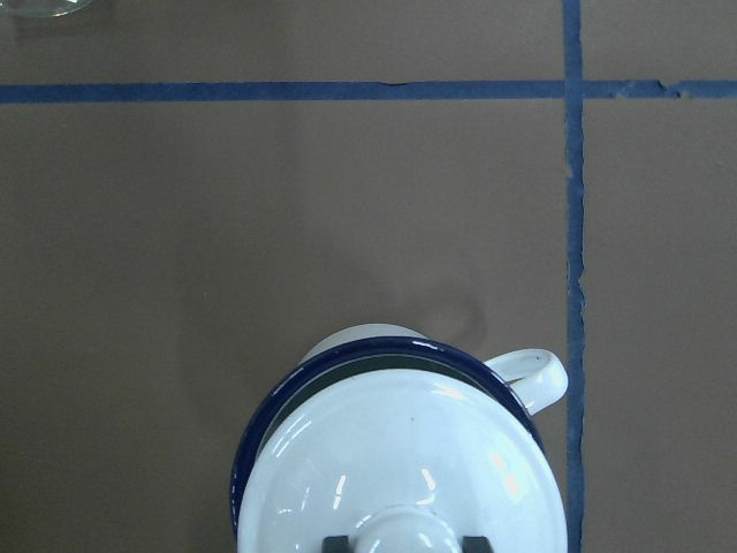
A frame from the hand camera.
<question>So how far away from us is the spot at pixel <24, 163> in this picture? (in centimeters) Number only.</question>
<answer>28.3</answer>
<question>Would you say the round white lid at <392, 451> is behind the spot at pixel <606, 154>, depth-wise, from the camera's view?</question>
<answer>No</answer>
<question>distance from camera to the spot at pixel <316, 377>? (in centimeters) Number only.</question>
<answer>18.9</answer>
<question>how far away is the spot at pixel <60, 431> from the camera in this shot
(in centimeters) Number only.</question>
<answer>28.4</answer>
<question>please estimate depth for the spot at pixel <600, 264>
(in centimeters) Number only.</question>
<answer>28.7</answer>
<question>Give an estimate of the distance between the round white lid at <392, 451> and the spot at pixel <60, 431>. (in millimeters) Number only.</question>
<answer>216</answer>
